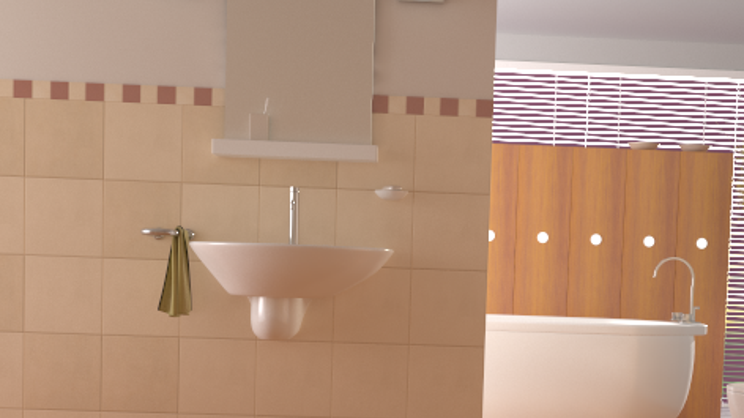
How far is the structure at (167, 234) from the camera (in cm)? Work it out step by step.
Endpoints: (141, 230), (194, 235)
Actual size ≈ 18.0 cm
Size in the image = √((194 - 141)² + (235 - 230)²) = 53 px
Focal length ≈ 1400 px
Distance from the camera = focal length · actual size / size in the image = 1400 · 18.0 / 53 = 475.5 cm
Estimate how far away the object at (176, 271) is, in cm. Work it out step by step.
Endpoints: (186, 230), (169, 315)
Actual size ≈ 29.2 cm
Size in the image = √((186 - 169)² + (315 - 230)²) = 87 px
Distance from the camera = focal length · actual size / size in the image = 1400 · 29.2 / 87 = 469.9 cm
